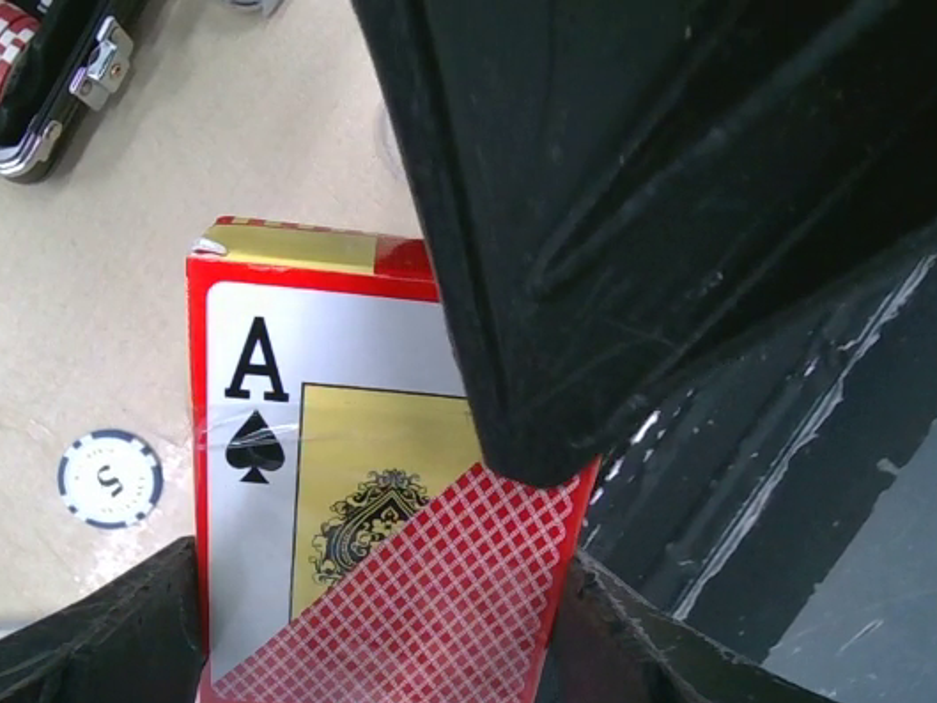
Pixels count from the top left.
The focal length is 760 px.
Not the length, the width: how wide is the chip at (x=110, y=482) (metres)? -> Something like 0.040 m.
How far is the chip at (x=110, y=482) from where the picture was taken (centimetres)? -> The depth is 30.4 cm.
